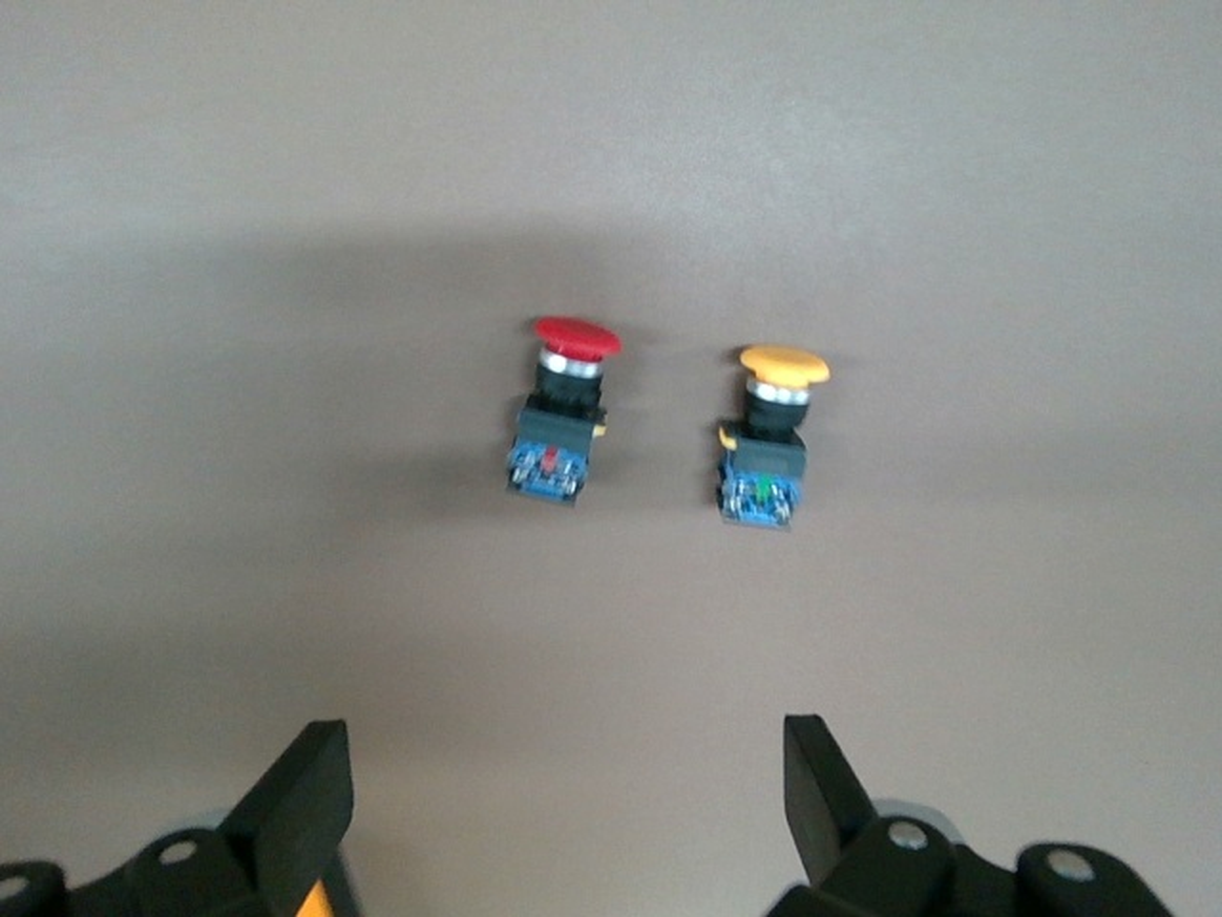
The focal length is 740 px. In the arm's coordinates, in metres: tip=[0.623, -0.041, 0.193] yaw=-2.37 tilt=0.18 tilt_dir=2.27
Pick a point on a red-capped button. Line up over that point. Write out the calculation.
Red-capped button: pixel (560, 411)
Going straight down, the gripper lands at: (593, 464)
Error right in the image ≈ -0.013 m
Error up in the image ≈ 0.032 m
Image right, in the arm's axes = (cos(yaw), sin(yaw)) = (cos(-2.37), sin(-2.37)) = (-0.717, -0.697)
Image up, in the arm's axes = (-sin(yaw), cos(yaw)) = (0.697, -0.717)
Move = error right × image right + error up × image up = -0.013 × (-0.717, -0.697) + 0.032 × (0.697, -0.717) = (0.032, -0.014) m
Goal = tip + move = (0.623, -0.041) + (0.032, -0.014) = (0.655, -0.055) m
Distance to move = √(0.032² + (-0.014)²) = 0.035 m
Lined up before moving (within 0.02 m)? 0.035 ≥ 0.02, so no
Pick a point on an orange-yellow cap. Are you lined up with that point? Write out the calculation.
Orange-yellow cap: pixel (785, 365)
Going straight down, the gripper lands at: (593, 464)
Error right in the image ≈ 0.083 m
Error up in the image ≈ 0.052 m
Image right, in the arm's axes = (cos(yaw), sin(yaw)) = (cos(-2.37), sin(-2.37)) = (-0.717, -0.697)
Image up, in the arm's axes = (-sin(yaw), cos(yaw)) = (0.697, -0.717)
Move = error right × image right + error up × image up = 0.083 × (-0.717, -0.697) + 0.052 × (0.697, -0.717) = (-0.023, -0.095) m
Goal = tip + move = (0.623, -0.041) + (-0.023, -0.095) = (0.600, -0.136) m
Distance to move = √((-0.023)² + (-0.095)²) = 0.098 m
Lined up (within 0.02 m)? 0.098 ≥ 0.02, so no
